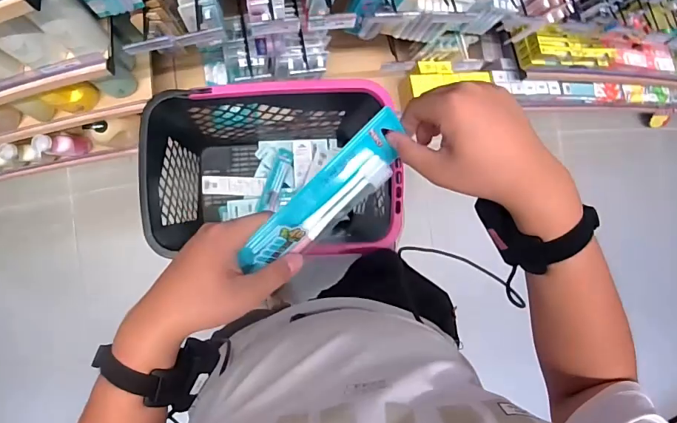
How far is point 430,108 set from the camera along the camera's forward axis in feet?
1.18

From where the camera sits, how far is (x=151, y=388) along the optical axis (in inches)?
12.76

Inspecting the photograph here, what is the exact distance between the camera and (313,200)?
38.7 centimetres

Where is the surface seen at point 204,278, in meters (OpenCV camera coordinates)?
(-0.104, 0.052, 0.341)

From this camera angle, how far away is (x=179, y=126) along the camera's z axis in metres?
1.09

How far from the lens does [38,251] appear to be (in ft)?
4.69

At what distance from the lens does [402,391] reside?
0.30 metres

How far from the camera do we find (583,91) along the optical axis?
1382 mm

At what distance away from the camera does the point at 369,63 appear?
124.7cm

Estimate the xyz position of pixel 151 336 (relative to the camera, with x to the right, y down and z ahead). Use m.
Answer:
(-0.145, 0.099, 0.327)

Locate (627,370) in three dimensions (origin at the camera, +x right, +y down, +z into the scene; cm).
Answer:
(27.4, 13.3, 33.8)

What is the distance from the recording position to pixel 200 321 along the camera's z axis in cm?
34.2
